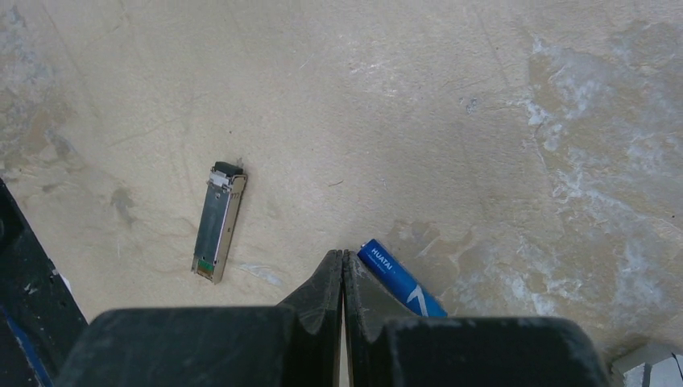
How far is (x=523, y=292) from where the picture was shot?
0.133m

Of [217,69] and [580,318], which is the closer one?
[580,318]

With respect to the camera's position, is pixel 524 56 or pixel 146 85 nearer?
pixel 524 56

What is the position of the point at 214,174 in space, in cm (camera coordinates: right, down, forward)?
(-6.1, -1.1, 15.9)

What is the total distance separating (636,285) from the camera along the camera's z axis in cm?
12.1

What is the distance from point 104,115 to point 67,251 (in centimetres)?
8.6

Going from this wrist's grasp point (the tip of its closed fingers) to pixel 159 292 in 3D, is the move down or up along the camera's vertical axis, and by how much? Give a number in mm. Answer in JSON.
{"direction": "down", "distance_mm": 25}

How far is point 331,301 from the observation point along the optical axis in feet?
0.288

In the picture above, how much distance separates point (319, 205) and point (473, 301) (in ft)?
0.247

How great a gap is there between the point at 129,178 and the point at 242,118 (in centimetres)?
7.9

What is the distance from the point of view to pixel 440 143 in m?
0.139

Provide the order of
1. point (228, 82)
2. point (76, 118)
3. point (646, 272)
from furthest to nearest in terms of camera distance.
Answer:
point (76, 118)
point (228, 82)
point (646, 272)

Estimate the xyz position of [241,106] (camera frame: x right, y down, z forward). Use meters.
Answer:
(-0.051, -0.044, 0.166)

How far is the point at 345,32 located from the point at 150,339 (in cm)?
14.5

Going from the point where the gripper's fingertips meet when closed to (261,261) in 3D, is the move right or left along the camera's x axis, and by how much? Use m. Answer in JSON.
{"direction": "left", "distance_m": 0.040}

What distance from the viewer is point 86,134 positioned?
0.198 meters

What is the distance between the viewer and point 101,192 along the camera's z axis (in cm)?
19.7

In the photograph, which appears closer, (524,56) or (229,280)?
(524,56)

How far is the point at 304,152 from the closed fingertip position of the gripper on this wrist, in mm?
51

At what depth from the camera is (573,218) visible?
0.414ft

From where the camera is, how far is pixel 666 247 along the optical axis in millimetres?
118

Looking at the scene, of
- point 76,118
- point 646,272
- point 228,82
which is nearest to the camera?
point 646,272

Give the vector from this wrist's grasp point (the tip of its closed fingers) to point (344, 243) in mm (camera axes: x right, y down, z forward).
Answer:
(0, -6, 6)

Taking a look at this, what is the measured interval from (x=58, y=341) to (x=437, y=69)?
27.3cm

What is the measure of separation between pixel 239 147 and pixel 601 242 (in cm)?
15.4

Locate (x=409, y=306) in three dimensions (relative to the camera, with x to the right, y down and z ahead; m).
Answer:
(0.024, 0.042, 0.135)

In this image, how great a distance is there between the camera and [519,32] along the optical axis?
5.05 inches
